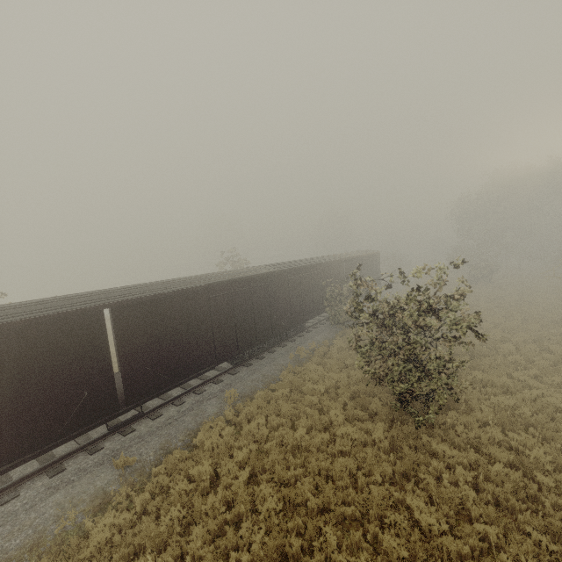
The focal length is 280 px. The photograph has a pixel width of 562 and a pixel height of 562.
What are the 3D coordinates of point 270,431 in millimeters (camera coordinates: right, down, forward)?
(-406, 5577, 10406)

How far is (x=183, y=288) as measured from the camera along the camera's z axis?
1094cm

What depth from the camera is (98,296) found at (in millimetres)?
9297

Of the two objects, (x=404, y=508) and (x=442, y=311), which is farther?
(x=442, y=311)

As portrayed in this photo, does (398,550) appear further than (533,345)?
No

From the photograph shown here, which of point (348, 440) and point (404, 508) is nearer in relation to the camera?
point (404, 508)

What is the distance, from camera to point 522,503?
6855 mm

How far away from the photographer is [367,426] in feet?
32.2

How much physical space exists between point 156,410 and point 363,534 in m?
8.29

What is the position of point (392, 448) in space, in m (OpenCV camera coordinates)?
(3.52, 5.30, 8.91)

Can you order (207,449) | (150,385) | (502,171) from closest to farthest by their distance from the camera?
(207,449) → (150,385) → (502,171)

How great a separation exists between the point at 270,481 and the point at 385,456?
3.50 m

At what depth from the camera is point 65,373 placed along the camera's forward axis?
7938 mm

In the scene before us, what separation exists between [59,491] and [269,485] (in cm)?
584

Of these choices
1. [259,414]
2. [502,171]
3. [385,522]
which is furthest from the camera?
[502,171]

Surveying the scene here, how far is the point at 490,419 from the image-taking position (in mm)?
9609

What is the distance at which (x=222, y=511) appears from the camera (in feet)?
24.0

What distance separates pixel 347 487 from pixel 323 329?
42.3 ft

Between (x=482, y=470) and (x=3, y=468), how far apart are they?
1203cm

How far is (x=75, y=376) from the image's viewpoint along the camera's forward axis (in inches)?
320

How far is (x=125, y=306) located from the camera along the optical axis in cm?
918

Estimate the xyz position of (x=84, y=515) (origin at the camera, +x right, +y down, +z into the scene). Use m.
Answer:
(-5.08, 6.05, 7.27)
